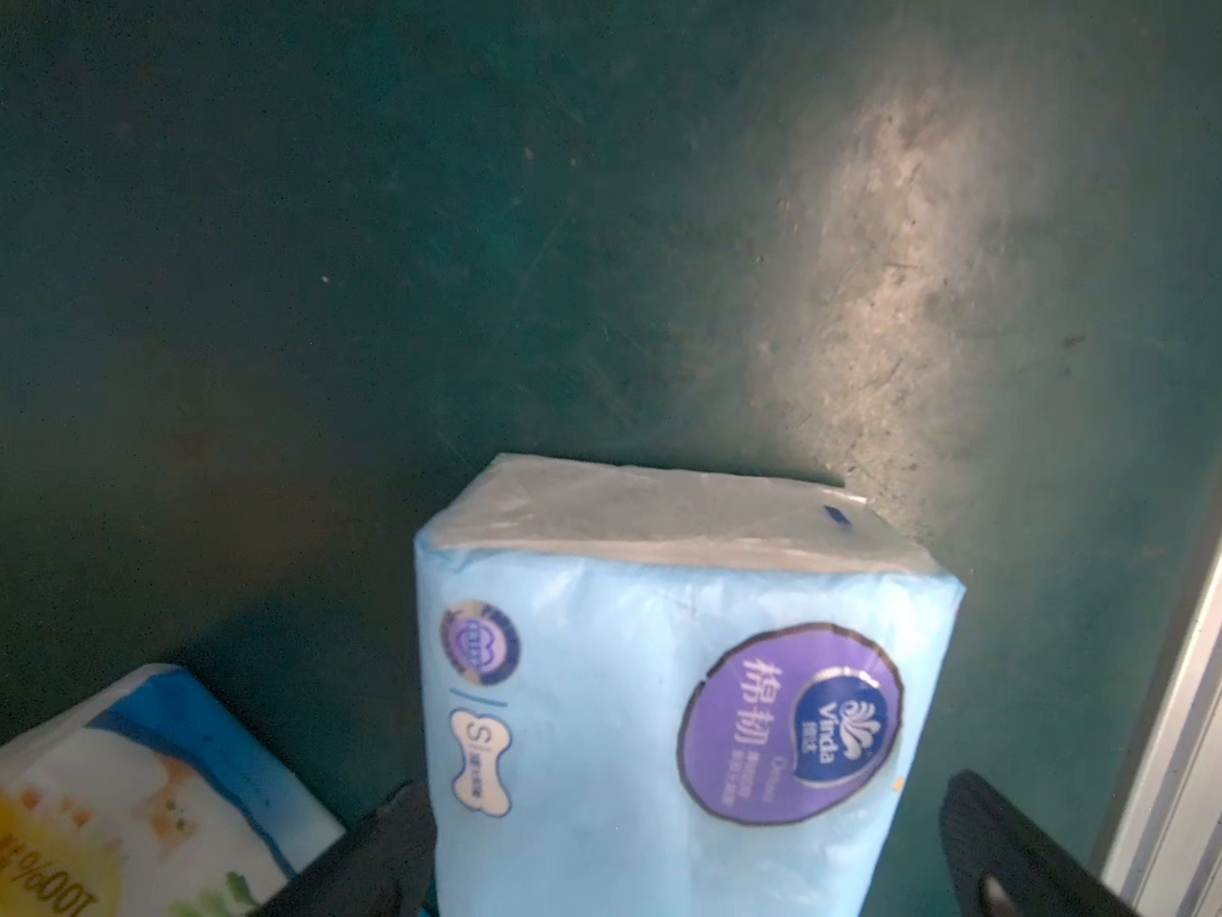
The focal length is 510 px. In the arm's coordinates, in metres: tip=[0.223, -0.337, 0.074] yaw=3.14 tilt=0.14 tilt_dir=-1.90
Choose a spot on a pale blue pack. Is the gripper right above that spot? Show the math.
Pale blue pack: pixel (685, 638)
Where the gripper would land: (684, 763)
Error right in the picture ≈ 0.000 m
Error up in the picture ≈ 0.026 m
Picture right, in the arm's axes = (cos(yaw), sin(yaw)) = (cos(3.14), sin(3.14)) = (-1.000, 0.002)
Picture up, in the arm's axes = (-sin(yaw), cos(yaw)) = (-0.002, -1.000)
Move = error right × picture right + error up × picture up = 0.000 × (-1.000, 0.002) + 0.026 × (-0.002, -1.000) = (0.000, -0.026) m
Goal = tip + move = (0.223, -0.337) + (0.000, -0.026) = (0.223, -0.363) m
Distance to move = √(0.000² + (-0.026)²) = 0.026 m
Lined up (within 0.02 m)? 0.026 ≥ 0.02, so no
